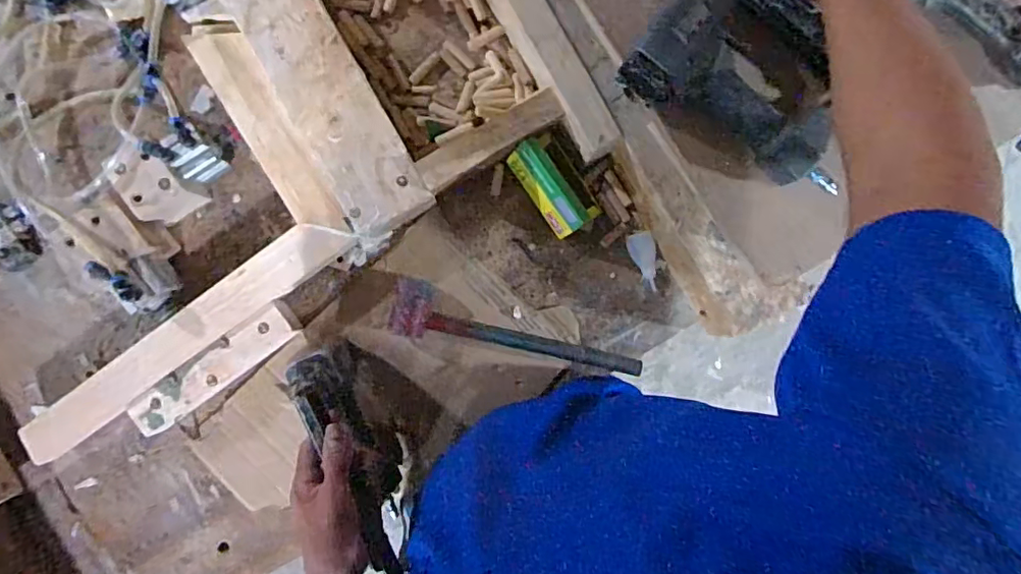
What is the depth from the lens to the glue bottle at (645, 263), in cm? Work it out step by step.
Opposite edges: (629, 235), (656, 291)
Actual size across the view ≈ 7.9 cm
Size in the image = √((656 - 629)² + (291 - 235)²) = 62 px
Focal length ≈ 570 px
Distance = focal length × actual size / size in the image = 570 × 7.9 / 62 = 72.6 cm
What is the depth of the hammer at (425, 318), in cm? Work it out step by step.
Opposite edges: (393, 302), (642, 365)
Actual size across the view ≈ 32.1 cm
Size in the image = √((642 - 393)² + (365 - 302)²) = 257 px
Distance = focal length × actual size / size in the image = 570 × 32.1 / 257 = 71.2 cm
